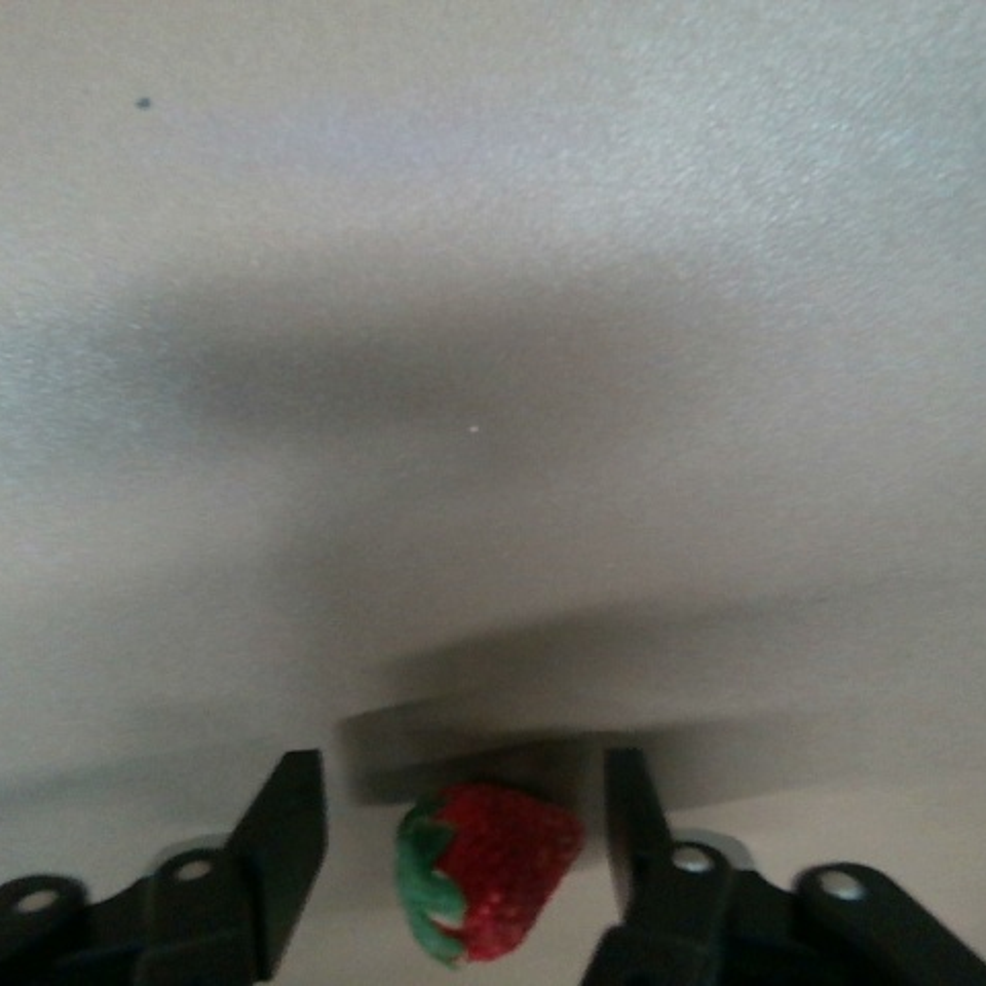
Prompt: Does the red strawberry @ (485, 851) fit in 20 mm of space side to side?
[A] Yes
[B] No
Response: B

Prompt: Depth estimate for the red strawberry @ (485, 851), please.
[A] 97 mm
[B] 225 mm
[C] 148 mm
Response: C

